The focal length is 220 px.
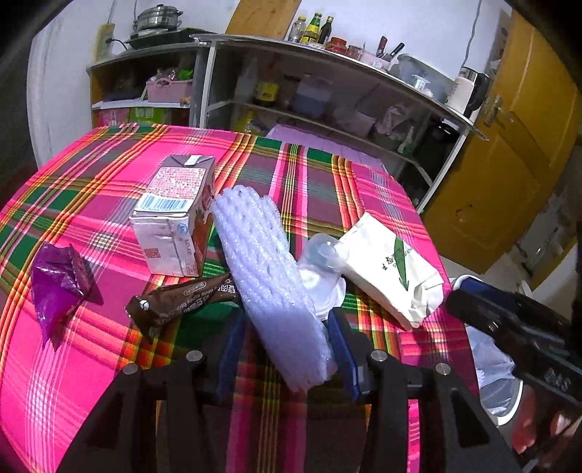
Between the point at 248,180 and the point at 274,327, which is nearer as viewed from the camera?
the point at 274,327

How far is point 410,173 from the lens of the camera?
1040 mm

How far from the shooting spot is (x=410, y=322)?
13.4cm

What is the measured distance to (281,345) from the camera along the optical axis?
0.100 meters

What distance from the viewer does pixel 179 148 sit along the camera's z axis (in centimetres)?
24.2

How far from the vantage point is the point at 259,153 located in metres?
0.272

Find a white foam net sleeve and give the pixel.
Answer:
[269, 276]

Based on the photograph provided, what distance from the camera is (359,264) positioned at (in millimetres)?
141

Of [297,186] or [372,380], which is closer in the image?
[372,380]

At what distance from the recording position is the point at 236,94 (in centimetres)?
86.2

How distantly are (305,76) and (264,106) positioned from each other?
0.247 metres

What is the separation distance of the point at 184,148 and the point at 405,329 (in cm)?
31.4

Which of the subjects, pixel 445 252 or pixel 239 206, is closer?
pixel 239 206

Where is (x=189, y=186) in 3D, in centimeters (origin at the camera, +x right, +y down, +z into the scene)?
(-5.7, -4.0, 11.7)

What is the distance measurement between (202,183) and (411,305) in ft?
0.520

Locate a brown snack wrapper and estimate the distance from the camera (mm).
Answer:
(178, 300), 107 mm

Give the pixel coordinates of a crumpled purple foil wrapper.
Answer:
(60,284)

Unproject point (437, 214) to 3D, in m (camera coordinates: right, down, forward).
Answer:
(0.779, -0.208, 0.972)

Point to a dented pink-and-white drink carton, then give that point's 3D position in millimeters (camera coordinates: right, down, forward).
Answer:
[174, 214], at (-56, -20, 99)

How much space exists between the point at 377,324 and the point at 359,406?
61 mm

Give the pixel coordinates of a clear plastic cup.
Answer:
(320, 269)

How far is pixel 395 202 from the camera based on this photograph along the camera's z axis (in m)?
0.280
